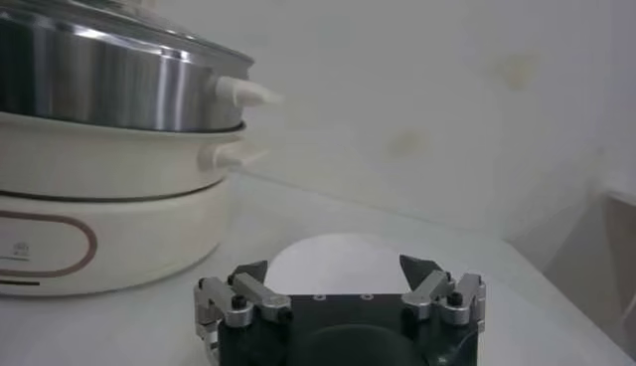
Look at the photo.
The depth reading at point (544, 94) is 0.60 meters.
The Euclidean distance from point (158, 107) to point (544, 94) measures 0.65 meters.
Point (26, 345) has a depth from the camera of 0.23 meters.
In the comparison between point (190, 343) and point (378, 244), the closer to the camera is point (190, 343).
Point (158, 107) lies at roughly 0.25 meters from the camera.
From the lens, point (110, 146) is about 0.24 meters away.
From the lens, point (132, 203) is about 0.27 meters away.
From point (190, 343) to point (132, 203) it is 0.12 meters.
